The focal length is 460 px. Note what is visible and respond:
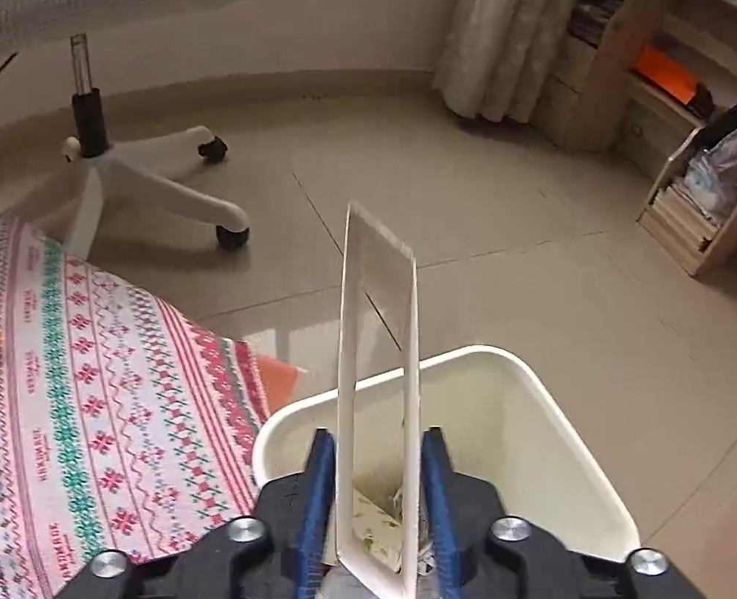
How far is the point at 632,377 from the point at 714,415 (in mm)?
222

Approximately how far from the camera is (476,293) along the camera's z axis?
798 mm

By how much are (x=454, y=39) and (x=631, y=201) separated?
2.345ft

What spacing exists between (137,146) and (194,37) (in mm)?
493

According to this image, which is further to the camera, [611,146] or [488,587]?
[611,146]

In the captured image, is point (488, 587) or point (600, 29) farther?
point (600, 29)

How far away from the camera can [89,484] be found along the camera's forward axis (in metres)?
0.231

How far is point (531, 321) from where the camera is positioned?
77.6cm

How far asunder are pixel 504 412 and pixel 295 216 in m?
0.617

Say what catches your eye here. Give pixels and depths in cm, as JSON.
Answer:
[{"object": "white bin", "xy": [541, 435], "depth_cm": 33.1}, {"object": "patterned cloth", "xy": [93, 361], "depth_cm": 29.1}]

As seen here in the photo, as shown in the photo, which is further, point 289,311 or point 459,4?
point 459,4

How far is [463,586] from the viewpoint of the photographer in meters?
0.064

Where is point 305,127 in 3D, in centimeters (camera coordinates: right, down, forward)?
(-16.4, -44.9, 112.2)

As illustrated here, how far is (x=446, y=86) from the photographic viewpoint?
124.9 cm

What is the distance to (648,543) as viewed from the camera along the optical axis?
506 millimetres

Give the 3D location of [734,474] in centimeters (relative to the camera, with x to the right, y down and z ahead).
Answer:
(68.4, 31.2, 59.6)

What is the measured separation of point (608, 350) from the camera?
76.0 centimetres

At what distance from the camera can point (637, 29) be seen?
1.045 m
